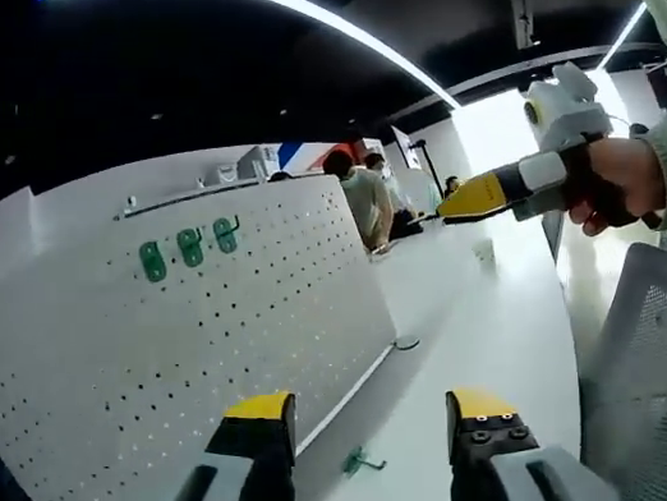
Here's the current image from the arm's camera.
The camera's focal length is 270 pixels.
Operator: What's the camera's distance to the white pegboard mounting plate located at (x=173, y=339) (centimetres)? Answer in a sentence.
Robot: The estimated depth of the white pegboard mounting plate located at (x=173, y=339) from the camera is 24.7 centimetres.
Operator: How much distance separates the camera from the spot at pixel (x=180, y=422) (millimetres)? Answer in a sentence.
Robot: Relative to the camera, the spot at pixel (x=180, y=422) sits at a depth of 220 millimetres.
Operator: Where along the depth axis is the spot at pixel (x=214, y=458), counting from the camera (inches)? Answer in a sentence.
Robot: From where the picture was taken, the spot at pixel (x=214, y=458) is about 2.1 inches away.
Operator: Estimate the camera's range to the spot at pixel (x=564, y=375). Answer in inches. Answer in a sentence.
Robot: From the viewpoint of this photo, the spot at pixel (x=564, y=375) is 8.8 inches away.
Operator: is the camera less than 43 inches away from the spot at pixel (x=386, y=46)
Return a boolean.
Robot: false
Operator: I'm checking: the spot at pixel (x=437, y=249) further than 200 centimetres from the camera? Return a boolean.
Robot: false
